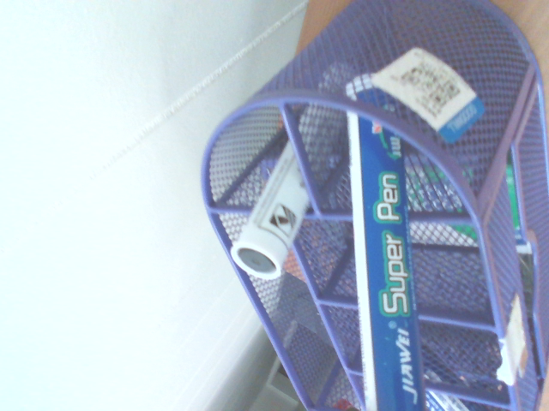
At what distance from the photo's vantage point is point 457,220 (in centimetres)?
15.3

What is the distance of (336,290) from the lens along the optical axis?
0.214 m

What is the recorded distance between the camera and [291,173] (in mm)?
174

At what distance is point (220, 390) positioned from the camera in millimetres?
640

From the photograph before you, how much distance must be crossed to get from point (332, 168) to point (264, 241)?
0.042 metres

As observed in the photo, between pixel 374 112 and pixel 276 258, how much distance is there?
5.3 centimetres

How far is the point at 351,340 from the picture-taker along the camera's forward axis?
0.230 m

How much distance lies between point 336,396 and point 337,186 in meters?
0.138

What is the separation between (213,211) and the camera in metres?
0.199

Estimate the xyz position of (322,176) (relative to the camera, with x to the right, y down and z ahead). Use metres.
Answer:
(0.016, -0.008, 0.179)

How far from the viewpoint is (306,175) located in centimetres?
17.0

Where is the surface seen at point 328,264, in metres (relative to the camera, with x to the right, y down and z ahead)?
(0.022, 0.027, 0.218)

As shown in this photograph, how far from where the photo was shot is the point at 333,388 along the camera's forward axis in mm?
274

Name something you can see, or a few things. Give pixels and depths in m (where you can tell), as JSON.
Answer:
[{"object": "holder", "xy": [258, 128]}, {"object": "white-capped pen", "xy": [273, 218], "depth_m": 0.164}]

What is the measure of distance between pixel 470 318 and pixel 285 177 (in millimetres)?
83
